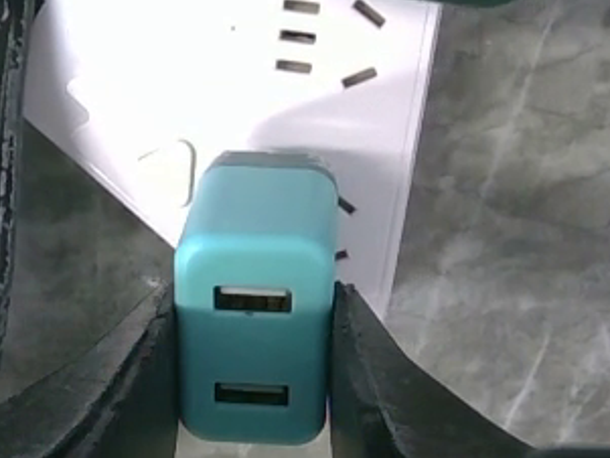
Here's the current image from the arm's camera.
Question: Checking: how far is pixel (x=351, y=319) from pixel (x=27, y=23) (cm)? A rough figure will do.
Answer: I get 10 centimetres.

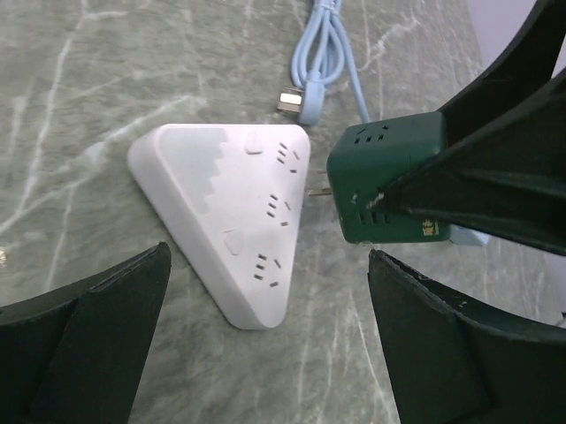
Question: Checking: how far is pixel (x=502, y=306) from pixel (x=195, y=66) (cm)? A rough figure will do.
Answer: I get 49 centimetres.

